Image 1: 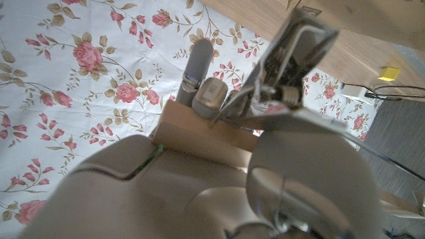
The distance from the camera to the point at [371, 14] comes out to 0.140 meters.
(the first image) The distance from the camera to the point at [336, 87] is 0.672 meters.
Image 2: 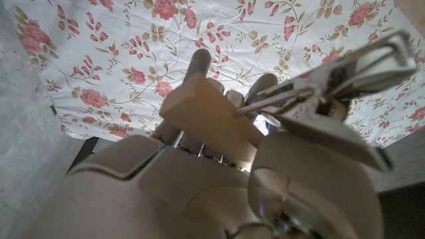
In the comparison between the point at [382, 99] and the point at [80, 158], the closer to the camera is the point at [382, 99].
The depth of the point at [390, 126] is 0.714 meters.
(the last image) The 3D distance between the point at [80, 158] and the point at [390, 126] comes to 2.031 meters.
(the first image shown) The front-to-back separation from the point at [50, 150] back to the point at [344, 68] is 0.103 meters.
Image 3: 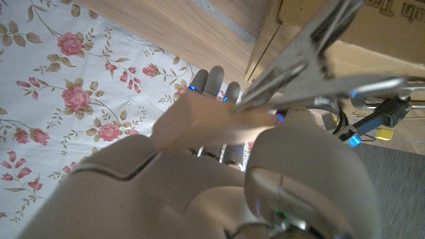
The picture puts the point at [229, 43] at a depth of 0.285 meters.
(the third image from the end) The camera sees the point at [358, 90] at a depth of 0.644 meters.
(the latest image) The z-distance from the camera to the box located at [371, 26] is 0.108 meters.
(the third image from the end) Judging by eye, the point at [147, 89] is 0.417 meters from the camera.
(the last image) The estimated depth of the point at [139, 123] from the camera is 0.449 meters.
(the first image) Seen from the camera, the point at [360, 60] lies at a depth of 0.403 meters.
